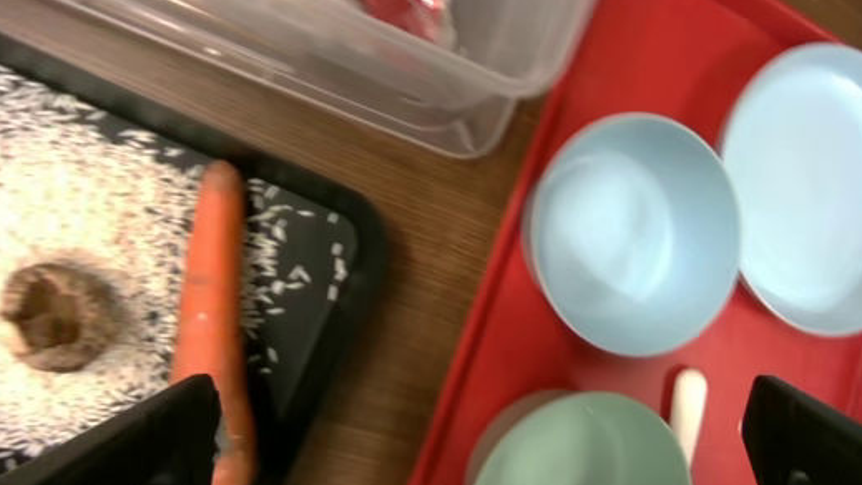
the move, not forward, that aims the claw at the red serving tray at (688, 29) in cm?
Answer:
12.5 cm to the right and 2.8 cm up
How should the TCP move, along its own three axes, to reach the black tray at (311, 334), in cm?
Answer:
8.5 cm to the left, 9.7 cm down and 13.9 cm forward
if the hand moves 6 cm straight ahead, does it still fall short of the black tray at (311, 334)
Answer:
yes
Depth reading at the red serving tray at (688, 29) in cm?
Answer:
about 33.3 cm
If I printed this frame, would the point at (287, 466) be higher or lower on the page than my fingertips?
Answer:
lower
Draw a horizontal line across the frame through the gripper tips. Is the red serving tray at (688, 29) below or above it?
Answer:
above
